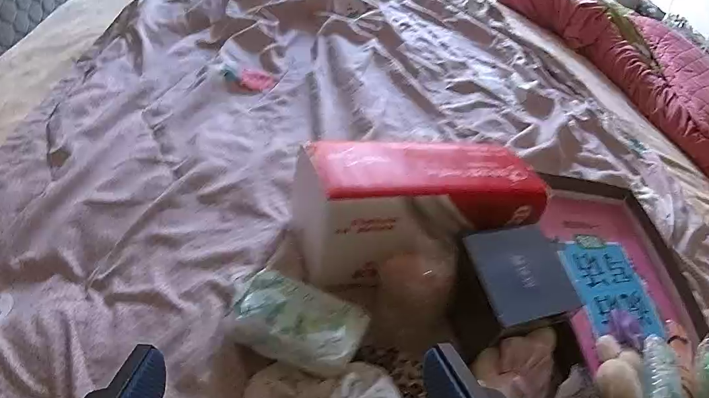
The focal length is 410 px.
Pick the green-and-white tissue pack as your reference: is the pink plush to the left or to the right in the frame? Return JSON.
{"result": "right"}
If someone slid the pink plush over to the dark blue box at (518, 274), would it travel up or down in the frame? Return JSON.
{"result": "up"}
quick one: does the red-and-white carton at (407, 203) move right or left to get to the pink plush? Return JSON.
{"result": "right"}
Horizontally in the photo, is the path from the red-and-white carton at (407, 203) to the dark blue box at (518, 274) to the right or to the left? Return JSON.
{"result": "right"}
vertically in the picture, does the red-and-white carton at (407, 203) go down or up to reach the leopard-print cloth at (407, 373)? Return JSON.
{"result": "down"}
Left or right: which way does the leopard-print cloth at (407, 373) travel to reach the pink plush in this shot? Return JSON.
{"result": "right"}
